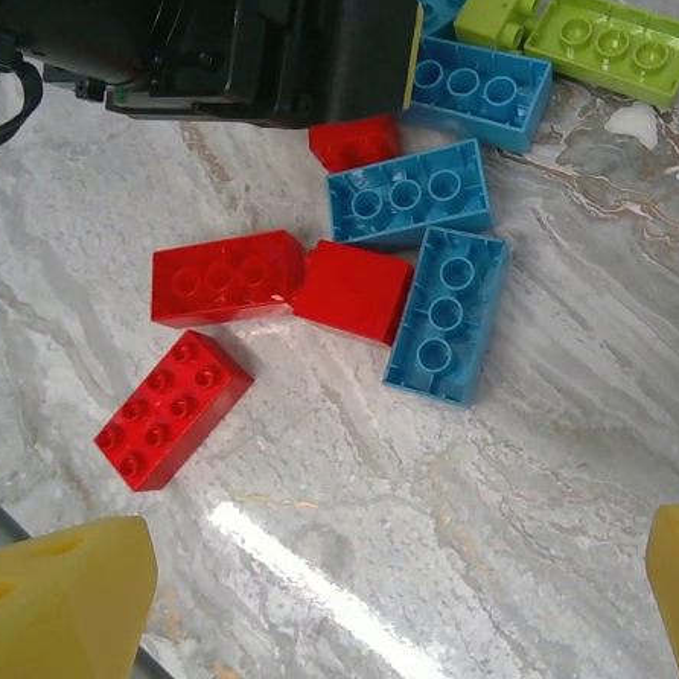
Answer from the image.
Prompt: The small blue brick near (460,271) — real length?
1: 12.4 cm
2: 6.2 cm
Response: 2

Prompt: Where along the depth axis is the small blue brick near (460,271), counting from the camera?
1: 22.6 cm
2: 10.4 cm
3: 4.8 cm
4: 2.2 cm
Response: 1

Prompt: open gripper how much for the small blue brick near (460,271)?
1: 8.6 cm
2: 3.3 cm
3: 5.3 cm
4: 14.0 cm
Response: 2

